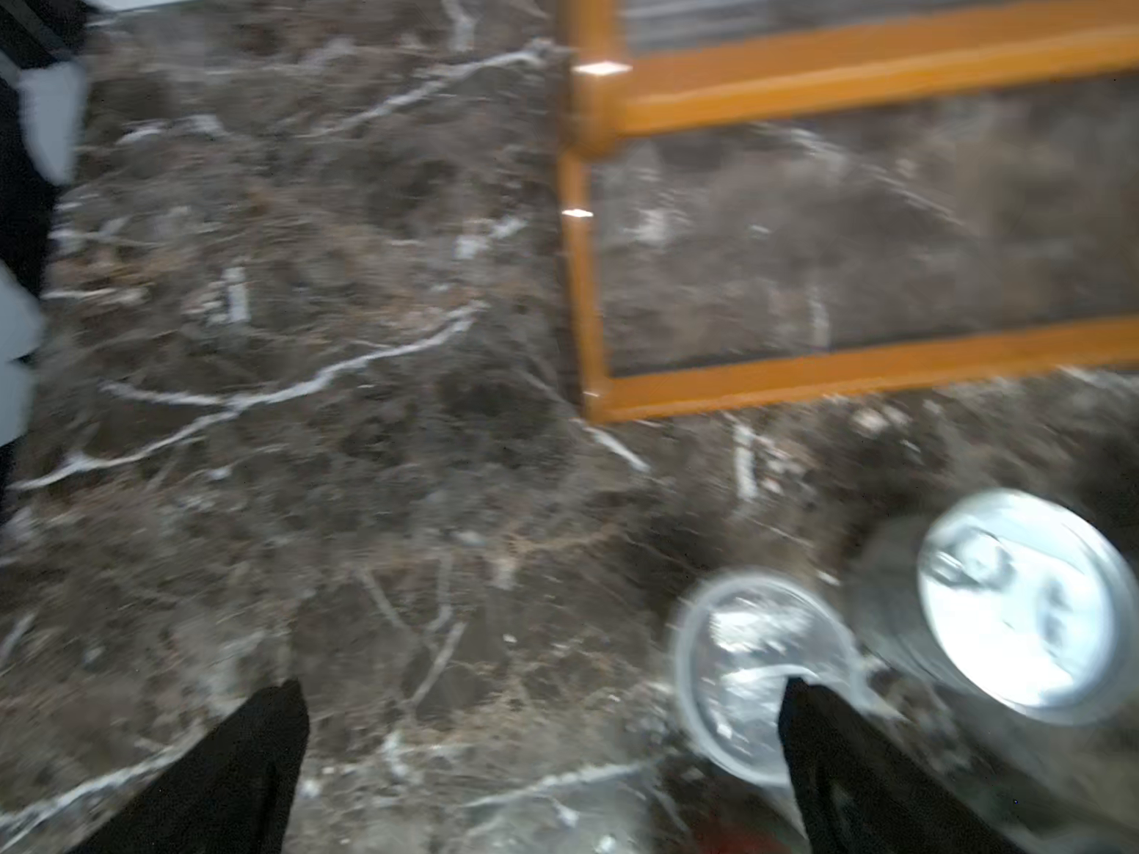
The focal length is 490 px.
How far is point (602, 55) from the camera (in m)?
0.123
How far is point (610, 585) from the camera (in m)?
0.253
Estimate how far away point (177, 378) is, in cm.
30.1
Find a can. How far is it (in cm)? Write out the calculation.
Location: (994, 594)
Opposite edges: (969, 693), (1038, 498)
Apparent size = sqrt((1038 - 969)^2 + (693 - 498)^2) = 207 px
Real size: about 7.5 cm
Depth = focal length * real size / apparent size = 490 * 7.5 / 207 = 17.8 cm
